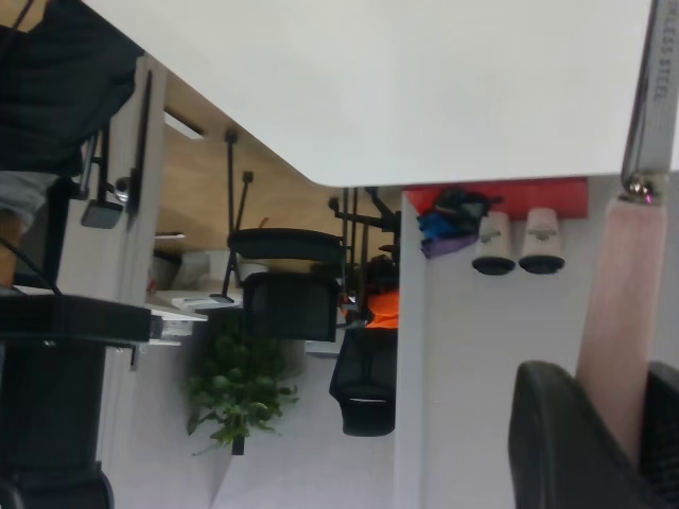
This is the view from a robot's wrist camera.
Measured from the camera, the farther of the point at column 299, row 210 and the point at column 353, row 325 is the point at column 299, row 210.
In camera coordinates, the point at column 358, row 319 has a depth of 3.1 meters.
Between the point at column 296, row 372 and the point at column 40, row 211, the more distant from the lens is the point at column 296, row 372.
The real-world distance between the point at column 110, row 203 and the point at column 299, row 210 is approximately 2.4 meters.
The depth at the point at column 467, row 441 is 1.5 meters.
